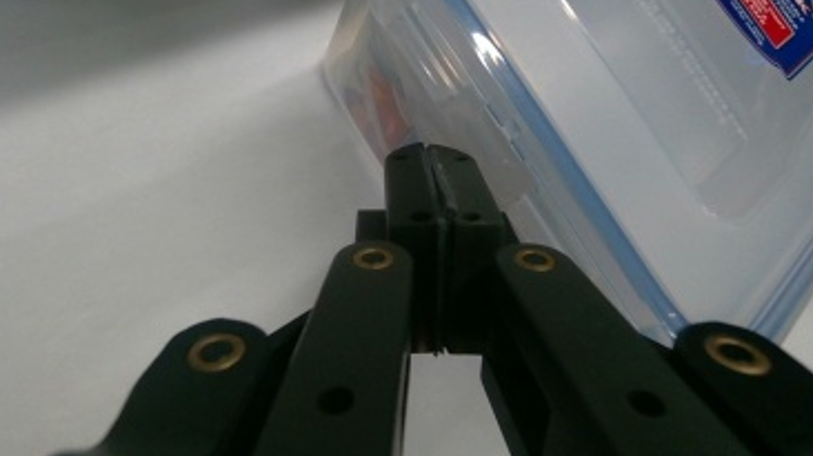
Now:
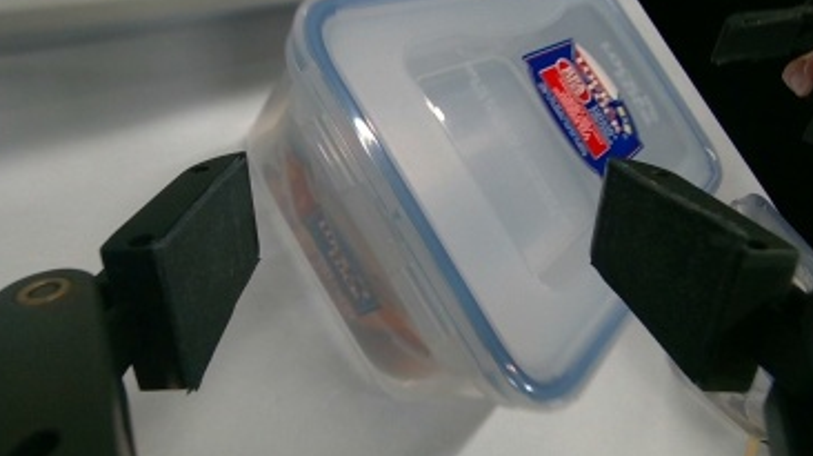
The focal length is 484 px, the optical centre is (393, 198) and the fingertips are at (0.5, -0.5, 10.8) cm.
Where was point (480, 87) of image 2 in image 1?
out of view
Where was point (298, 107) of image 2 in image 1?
[381, 1]
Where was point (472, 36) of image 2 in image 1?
out of view
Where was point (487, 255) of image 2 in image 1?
[640, 171]
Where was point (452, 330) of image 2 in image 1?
[591, 269]
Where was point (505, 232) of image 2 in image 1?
[657, 144]
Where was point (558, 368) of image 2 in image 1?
[737, 319]
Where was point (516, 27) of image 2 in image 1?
out of view
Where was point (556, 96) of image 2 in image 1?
out of view
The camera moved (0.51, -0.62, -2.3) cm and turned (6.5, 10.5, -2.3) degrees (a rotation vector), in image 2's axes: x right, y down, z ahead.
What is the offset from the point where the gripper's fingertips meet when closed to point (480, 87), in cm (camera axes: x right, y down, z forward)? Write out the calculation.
Same point in image 1: out of view, so can't triangulate
Depth by eye ≈ 14.4 cm
Right of the camera = (x - centre x) · depth / focal length = (480 - 393) · 14.4 / 484 = 2.6 cm
Down from the camera = (y - centre y) · depth / focal length = (87 - 198) · 14.4 / 484 = -3.3 cm
Offset = (right, down, depth) - fingertips = (2.6, -3.3, 14.4) - (0.5, -0.5, 10.8) = (2.1, -2.8, 3.6) cm
Is that point where the fingertips would close? no
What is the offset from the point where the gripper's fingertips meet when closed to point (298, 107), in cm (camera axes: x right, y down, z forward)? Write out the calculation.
Same point in image 1: (381, 1)
Lens distortion: small
With the camera's turn undone = (381, 1) rotated by (-6.5, -10.5, 2.3) degrees = (300, 57)
Parallax in y = 57 - 107 = -50 px
Pixels from centre = 57 - 198 = -141 px
Depth = (focal length · move down - pixels from centre · move ahead) / parallax = (484 · (-0.62) - (-141) · (-2.3)) / (-50) = (-300.08 - 324.3) / (-50) = -624.38 / (-50) = 12.5 cm
Right of the camera = (x - centre x) · depth / focal length = (298 - 393) · 12.5 / 484 = -2.5 cm
Down from the camera = (y - centre y) · depth / focal length = (107 - 198) · 12.5 / 484 = -2.4 cm
Offset = (right, down, depth) - fingertips = (-2.5, -2.4, 12.5) - (0.5, -0.5, 10.8) = (-3.0, -1.9, 1.7) cm
Is that point where the fingertips would close? no
